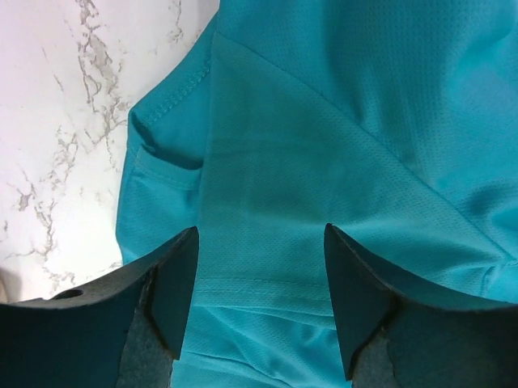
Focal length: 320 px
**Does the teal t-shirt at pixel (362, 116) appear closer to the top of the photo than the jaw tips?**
Yes

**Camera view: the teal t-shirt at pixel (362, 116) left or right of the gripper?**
Right

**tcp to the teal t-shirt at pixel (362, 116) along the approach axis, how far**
Around 3.6 cm

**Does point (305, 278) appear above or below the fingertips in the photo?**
Below

